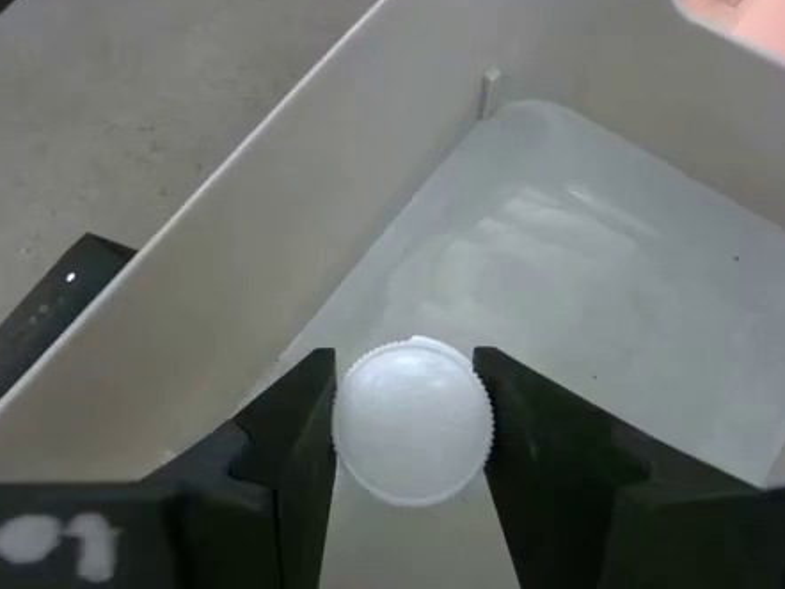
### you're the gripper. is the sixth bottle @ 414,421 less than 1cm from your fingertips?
No

